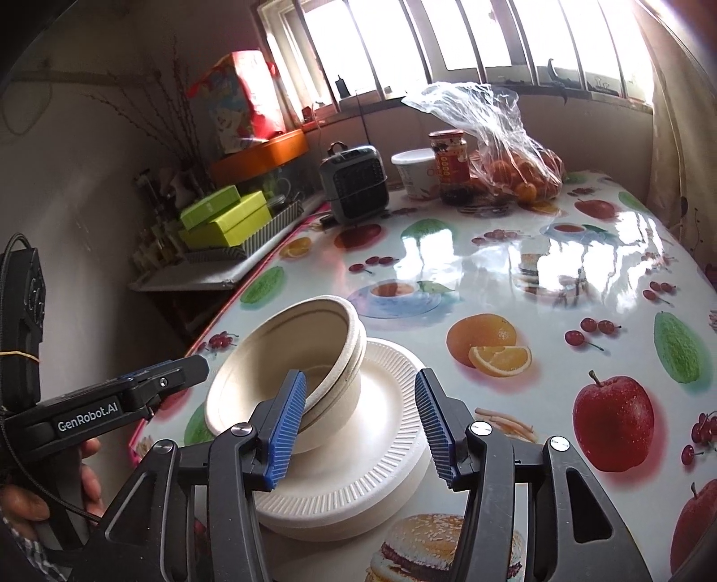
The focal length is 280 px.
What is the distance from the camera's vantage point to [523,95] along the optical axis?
42.9 centimetres

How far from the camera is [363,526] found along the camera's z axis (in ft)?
0.41

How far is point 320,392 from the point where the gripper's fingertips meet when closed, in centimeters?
2.0

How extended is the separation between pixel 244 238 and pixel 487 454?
640 mm

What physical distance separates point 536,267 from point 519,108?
0.50 m

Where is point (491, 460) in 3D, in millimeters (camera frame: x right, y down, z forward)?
(37, 43, 60)

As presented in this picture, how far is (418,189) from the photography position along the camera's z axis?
0.50 metres

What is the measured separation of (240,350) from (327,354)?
0.07 m

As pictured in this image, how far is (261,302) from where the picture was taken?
388 mm

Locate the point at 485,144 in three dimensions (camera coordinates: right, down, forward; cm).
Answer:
(23.7, -29.6, 41.0)

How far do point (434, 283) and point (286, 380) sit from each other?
235 mm

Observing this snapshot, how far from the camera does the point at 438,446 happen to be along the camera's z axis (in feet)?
0.26

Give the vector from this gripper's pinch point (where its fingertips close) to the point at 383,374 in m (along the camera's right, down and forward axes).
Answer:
(0.019, 0.019, 0.086)

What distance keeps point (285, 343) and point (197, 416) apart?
153mm

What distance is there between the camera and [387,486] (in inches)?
4.87

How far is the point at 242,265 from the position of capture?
54.2 centimetres

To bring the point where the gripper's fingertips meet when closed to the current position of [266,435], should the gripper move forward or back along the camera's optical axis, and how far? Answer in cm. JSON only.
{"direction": "back", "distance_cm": 5.3}

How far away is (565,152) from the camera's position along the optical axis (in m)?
0.46

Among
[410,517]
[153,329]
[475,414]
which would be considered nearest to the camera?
[410,517]

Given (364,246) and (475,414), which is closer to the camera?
(475,414)

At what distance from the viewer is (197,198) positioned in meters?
0.84

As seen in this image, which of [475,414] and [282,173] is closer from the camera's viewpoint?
[475,414]

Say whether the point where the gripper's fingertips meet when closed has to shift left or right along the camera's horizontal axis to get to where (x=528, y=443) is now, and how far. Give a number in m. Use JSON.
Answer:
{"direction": "right", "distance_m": 0.055}

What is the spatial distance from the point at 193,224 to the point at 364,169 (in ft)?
1.29

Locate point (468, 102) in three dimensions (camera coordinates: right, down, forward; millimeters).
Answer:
(215, -391, 397)

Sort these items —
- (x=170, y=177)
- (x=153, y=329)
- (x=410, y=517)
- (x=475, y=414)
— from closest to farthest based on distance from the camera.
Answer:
(x=410, y=517) → (x=475, y=414) → (x=170, y=177) → (x=153, y=329)

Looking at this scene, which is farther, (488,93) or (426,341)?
(488,93)
